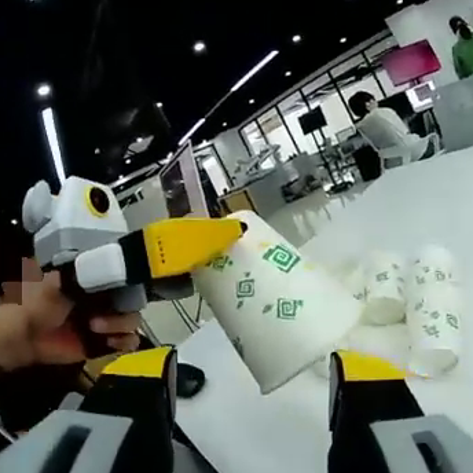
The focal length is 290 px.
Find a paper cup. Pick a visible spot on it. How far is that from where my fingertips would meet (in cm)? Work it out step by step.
Where the fingertips would meet: at (275, 331), depth: about 12.8 cm
Paper cup: at (283, 312), depth: about 11.9 cm
Forward = object depth - fingertip depth = 11.9 - 12.8 = -0.9 cm
Right of the fingertips: about 0.3 cm
Down from the fingertips: about -1.3 cm
Distance = sqrt(forward^2 + right^2 + down^2) = sqrt((-0.9)^2 + 0.3^2 + (-1.3)^2) = 1.6 cm
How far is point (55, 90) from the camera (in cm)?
247.9
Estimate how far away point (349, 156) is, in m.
4.727
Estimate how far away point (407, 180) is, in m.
0.901
